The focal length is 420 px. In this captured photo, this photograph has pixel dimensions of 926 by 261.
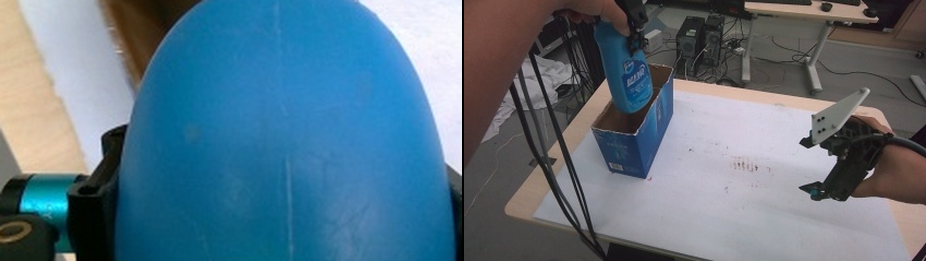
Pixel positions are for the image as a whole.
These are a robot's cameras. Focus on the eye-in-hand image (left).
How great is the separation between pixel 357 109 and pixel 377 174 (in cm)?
1.2

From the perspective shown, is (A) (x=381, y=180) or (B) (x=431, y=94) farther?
(B) (x=431, y=94)

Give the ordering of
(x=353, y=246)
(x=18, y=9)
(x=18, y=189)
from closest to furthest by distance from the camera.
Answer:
(x=353, y=246) < (x=18, y=189) < (x=18, y=9)

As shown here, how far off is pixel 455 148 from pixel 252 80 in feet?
1.30

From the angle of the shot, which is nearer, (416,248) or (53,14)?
(416,248)

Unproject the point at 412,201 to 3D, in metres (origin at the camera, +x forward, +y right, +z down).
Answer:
(0.072, 0.031, 0.012)

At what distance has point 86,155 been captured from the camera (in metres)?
0.42

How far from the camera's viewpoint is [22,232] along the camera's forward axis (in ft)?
0.24

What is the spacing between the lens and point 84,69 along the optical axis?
0.40 m

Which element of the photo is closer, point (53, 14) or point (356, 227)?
point (356, 227)

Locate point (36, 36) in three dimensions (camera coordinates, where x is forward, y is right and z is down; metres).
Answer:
(0.394, -0.182, -0.088)

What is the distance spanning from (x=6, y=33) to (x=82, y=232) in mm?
380

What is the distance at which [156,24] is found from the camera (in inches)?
13.89

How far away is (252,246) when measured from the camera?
6.6 centimetres

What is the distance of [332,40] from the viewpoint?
82mm

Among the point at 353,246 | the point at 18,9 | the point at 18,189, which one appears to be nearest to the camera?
the point at 353,246

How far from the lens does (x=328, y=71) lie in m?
0.08

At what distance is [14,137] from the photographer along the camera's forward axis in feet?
1.37

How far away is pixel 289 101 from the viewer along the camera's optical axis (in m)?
0.07

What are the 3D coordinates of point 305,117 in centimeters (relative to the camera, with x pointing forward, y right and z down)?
(7.3, 1.3, -0.2)

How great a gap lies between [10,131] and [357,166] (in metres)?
0.42

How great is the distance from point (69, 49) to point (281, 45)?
1.183 feet
